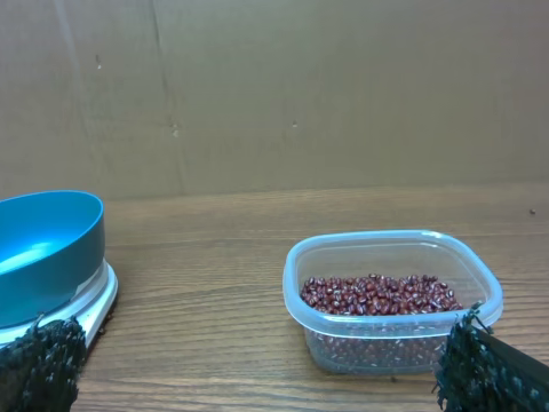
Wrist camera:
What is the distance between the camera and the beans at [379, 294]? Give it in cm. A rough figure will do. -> Roughly 32 cm from the viewpoint.
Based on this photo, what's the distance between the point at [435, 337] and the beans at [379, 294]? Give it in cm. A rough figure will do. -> Around 7 cm.
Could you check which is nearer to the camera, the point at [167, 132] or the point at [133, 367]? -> The point at [133, 367] is nearer.
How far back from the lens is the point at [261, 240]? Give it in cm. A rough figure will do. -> 49 cm or so.
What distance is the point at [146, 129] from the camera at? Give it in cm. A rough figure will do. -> Its depth is about 59 cm.
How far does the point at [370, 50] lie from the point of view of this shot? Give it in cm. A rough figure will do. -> I'd say 53 cm.
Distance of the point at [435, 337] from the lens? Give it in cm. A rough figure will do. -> About 25 cm.
